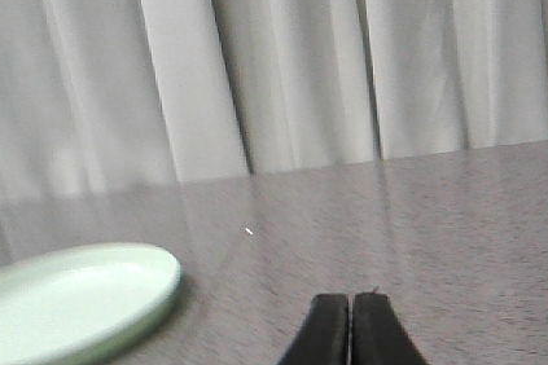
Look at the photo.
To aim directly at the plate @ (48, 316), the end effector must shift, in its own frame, down.
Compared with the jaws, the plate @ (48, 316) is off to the left.
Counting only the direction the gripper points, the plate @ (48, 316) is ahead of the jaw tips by 303 mm.
